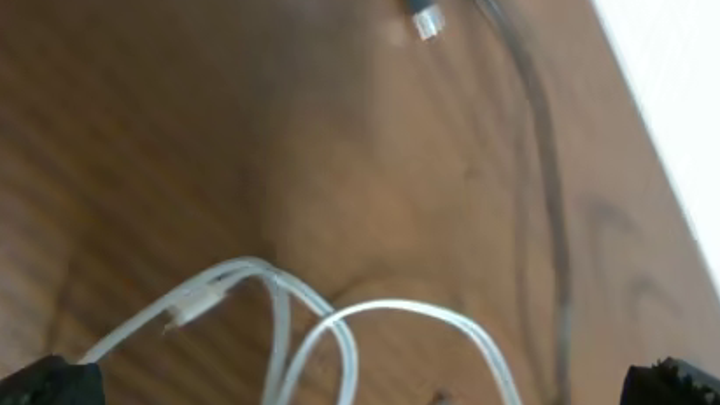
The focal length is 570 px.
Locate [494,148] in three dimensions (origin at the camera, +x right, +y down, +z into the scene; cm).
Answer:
(7.5, -3.0, 31.5)

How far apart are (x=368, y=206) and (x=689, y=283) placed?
0.377m

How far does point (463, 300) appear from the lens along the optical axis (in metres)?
0.306

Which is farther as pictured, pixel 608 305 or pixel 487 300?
pixel 608 305

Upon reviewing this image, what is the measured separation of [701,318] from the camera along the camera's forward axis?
517 mm

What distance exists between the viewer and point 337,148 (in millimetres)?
247

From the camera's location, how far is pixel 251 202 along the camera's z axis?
0.730ft

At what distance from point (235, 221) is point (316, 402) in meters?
0.088

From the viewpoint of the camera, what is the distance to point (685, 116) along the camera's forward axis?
39.9cm

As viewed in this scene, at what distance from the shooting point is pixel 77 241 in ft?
0.603

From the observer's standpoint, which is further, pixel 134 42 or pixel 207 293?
pixel 207 293

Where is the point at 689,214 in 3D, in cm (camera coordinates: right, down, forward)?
(27.8, 1.0, 47.5)

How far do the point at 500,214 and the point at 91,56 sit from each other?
0.731 feet

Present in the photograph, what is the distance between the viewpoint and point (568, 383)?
0.378m

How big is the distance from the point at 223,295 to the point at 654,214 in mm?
366

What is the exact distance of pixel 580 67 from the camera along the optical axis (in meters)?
0.366

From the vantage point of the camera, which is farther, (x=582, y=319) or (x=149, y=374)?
(x=582, y=319)
